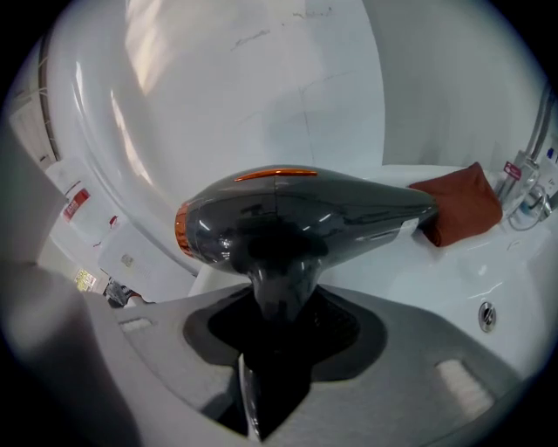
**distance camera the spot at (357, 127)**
0.129 metres.

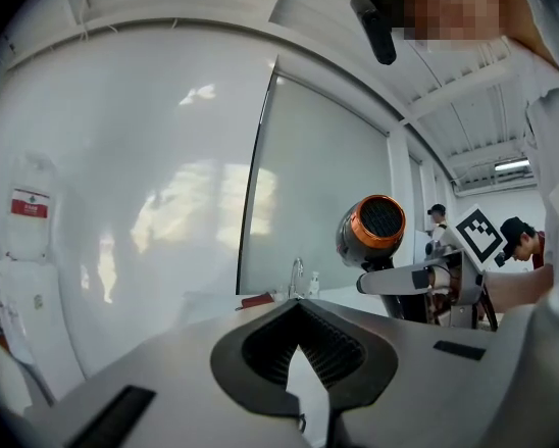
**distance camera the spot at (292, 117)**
1.145 metres.

